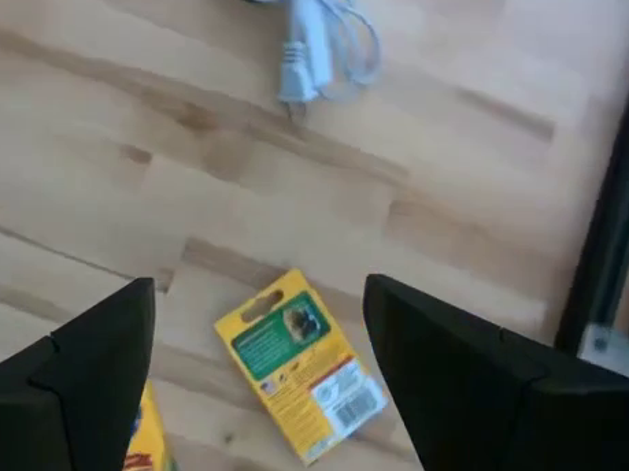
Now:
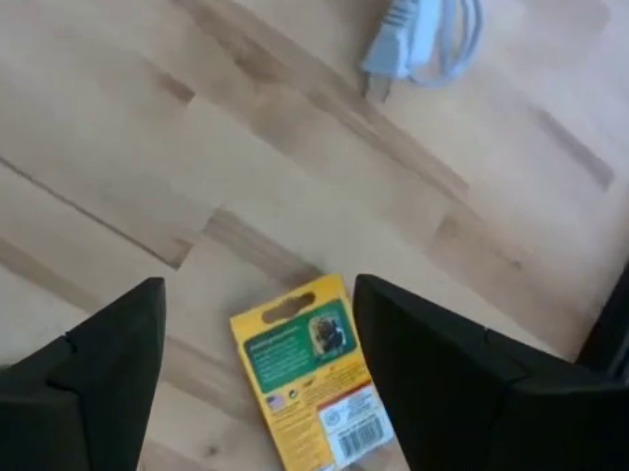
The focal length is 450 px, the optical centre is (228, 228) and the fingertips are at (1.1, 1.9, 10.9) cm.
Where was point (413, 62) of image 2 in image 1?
[318, 85]
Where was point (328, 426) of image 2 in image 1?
[322, 402]
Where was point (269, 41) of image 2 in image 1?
[202, 99]
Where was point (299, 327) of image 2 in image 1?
[275, 321]
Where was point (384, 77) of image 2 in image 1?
[298, 103]
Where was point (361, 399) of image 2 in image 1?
[347, 374]
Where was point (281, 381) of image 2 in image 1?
[270, 368]
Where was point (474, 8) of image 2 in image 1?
[368, 28]
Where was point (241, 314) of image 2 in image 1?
[223, 318]
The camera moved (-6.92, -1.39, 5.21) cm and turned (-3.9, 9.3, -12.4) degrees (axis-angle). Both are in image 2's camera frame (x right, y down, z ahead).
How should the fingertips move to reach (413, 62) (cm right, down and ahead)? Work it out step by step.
Match in image 1: (318, 85)
Lens distortion: small
Corrected for the turn = (318, 85) rotated by (3.9, -9.3, 12.4) degrees = (277, 70)
Disparity in x = 277 − 413 = -136 px
Pixels from centre = 277 − 228 = 49 px
Depth = (focal length × move right − pixels from centre × move ahead) / disparity = (450 × (-6.92) − 49 × 5.21) / (-136) = (-3114 − 255.29) / (-136) = -3369.29 / (-136) = 24.8 cm
Right of the camera = (x − centre x) × depth / focal length = (413 − 228) × 24.8 / 450 = 10.2 cm
Down from the camera = (y − centre y) × depth / focal length = (62 − 228) × 24.8 / 450 = -9.1 cm
Offset = (right, down, depth) − fingertips = (10.2, -9.1, 24.8) − (1.1, 1.9, 10.9) = (9.1, -11.0, 13.9) cm
Between the fingers? no
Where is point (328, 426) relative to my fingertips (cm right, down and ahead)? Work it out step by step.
Match in image 1: (322, 402)
Lens distortion: small
Corrected for the turn = (322, 402) rotated by (3.9, -9.3, 12.4) degrees = (212, 373)
Disparity in x = 212 − 328 = -116 px
Pixels from centre = 212 − 228 = -16 px
Depth = (focal length × move right − pixels from centre × move ahead) / disparity = (450 × (-6.92) − (-16) × 5.21) / (-116) = (-3114 − (-83.36)) / (-116) = -3030.64 / (-116) = 26.1 cm
Right of the camera = (x − centre x) × depth / focal length = (328 − 228) × 26.1 / 450 = 5.8 cm
Down from the camera = (y − centre y) × depth / focal length = (426 − 228) × 26.1 / 450 = 11.5 cm
Offset = (right, down, depth) − fingertips = (5.8, 11.5, 26.1) − (1.1, 1.9, 10.9) = (4.7, 9.6, 15.2) cm
Between the fingers? no
